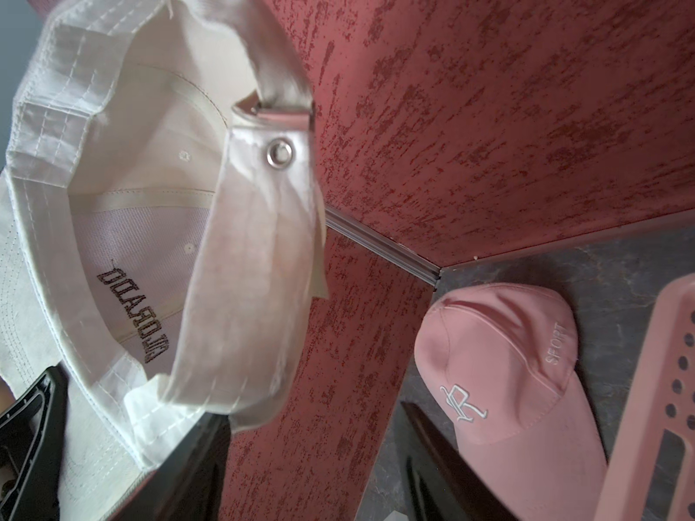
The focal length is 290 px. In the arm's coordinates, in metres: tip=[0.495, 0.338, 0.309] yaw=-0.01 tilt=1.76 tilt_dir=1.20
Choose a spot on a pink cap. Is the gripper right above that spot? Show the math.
Pink cap: pixel (497, 335)
Where the gripper would land: (398, 472)
Error right in the picture ≈ 0.061 m
Error up in the picture ≈ 0.221 m
Picture right, in the arm's axes = (cos(yaw), sin(yaw)) = (cos(-0.01), sin(-0.01)) = (1.000, -0.010)
Picture up, in the arm's axes = (-sin(yaw), cos(yaw)) = (0.010, 1.000)
Move = error right × picture right + error up × picture up = 0.061 × (1.000, -0.010) + 0.221 × (0.010, 1.000) = (0.063, 0.220) m
Target = tip + move = (0.495, 0.338) + (0.063, 0.220) = (0.558, 0.558) m
Length of the move = √(0.063² + 0.220²) = 0.229 m
Lined up (within 0.02 m)? 0.229 ≥ 0.02, so no
